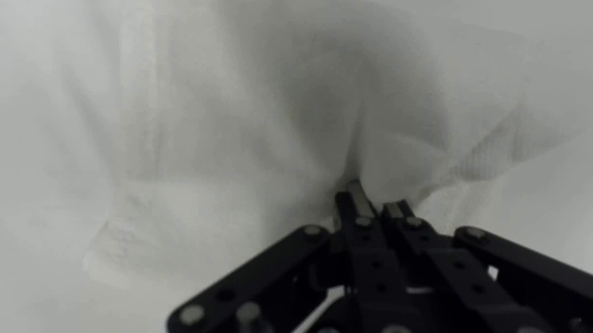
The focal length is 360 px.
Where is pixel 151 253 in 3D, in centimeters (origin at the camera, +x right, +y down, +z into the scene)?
(-7.8, 4.7, 19.3)

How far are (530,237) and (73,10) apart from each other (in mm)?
242

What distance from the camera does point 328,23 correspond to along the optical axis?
14.4 cm

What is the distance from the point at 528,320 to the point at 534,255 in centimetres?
4.4

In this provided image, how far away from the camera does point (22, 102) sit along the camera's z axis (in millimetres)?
176

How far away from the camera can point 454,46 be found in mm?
144

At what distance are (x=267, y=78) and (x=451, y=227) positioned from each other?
112 millimetres

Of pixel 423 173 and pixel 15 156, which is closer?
pixel 423 173

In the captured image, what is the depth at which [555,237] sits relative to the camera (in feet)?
0.599

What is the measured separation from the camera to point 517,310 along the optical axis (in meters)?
0.078

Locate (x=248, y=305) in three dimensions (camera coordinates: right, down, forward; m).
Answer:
(-0.012, 0.034, 0.087)

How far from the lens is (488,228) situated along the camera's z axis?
18.1 cm

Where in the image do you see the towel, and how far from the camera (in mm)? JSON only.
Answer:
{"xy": [207, 162], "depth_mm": 172}

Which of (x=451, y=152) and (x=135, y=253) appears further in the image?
(x=135, y=253)

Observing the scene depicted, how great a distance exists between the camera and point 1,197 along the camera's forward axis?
203mm

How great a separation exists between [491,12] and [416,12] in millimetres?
30

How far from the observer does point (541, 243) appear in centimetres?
18.5
